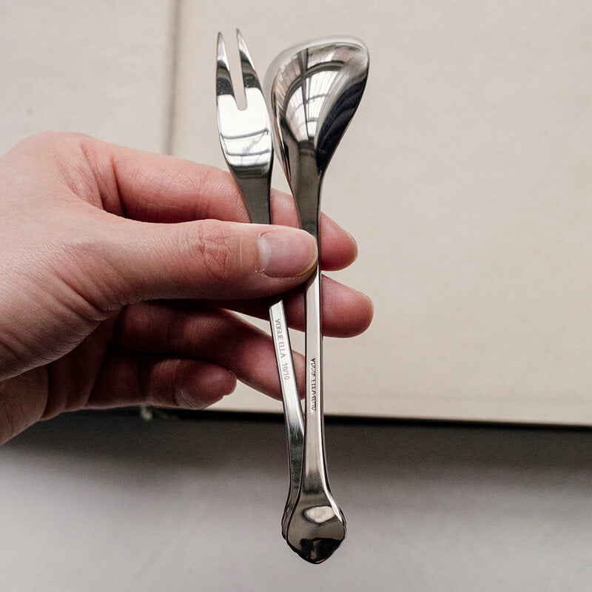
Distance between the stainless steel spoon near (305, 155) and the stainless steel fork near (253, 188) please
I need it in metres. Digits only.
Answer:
0.016
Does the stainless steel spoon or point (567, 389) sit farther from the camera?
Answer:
point (567, 389)
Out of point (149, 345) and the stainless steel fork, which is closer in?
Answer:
stainless steel fork
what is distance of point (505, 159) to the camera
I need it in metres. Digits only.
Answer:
0.285
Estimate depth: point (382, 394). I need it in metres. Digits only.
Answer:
0.268
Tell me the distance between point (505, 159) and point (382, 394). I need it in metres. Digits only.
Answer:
0.091
